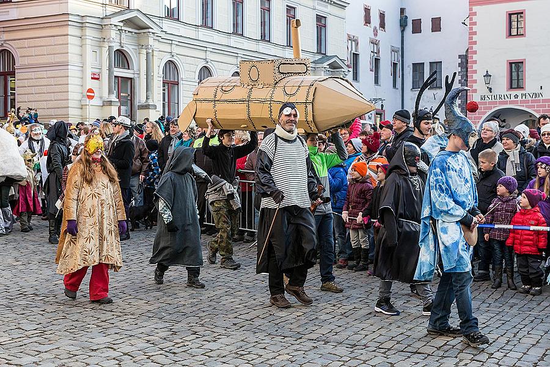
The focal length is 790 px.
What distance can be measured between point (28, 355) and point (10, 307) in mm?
1954

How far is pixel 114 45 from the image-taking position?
3038 centimetres

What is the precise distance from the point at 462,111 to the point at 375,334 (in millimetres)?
41881

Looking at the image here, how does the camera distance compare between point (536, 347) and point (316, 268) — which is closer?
point (536, 347)

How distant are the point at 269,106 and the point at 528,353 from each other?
15.8 feet

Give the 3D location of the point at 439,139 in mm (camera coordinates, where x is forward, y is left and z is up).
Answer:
(8422, -1758, 466)

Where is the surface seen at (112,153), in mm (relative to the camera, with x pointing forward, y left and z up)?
(12711, 2624, 478)

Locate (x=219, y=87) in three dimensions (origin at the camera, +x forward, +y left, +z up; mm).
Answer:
(10781, 764, 1307)

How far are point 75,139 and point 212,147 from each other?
21.3 ft

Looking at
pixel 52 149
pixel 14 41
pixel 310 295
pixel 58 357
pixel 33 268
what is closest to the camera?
pixel 58 357

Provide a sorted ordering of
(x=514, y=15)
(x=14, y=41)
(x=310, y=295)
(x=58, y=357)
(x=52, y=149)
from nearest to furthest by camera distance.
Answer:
(x=58, y=357) < (x=310, y=295) < (x=52, y=149) < (x=14, y=41) < (x=514, y=15)

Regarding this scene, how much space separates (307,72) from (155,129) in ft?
16.6

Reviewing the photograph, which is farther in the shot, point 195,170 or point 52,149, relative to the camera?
point 52,149

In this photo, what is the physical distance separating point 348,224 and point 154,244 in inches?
103

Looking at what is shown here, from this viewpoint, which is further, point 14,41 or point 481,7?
point 481,7

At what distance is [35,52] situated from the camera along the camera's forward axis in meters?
29.8

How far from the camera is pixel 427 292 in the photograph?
832 centimetres

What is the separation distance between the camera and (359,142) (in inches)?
462

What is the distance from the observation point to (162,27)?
107 feet

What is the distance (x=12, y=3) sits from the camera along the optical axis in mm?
29891

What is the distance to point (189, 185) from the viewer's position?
9.34 m

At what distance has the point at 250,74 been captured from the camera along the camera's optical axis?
10.5m

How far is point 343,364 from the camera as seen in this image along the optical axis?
20.4 ft
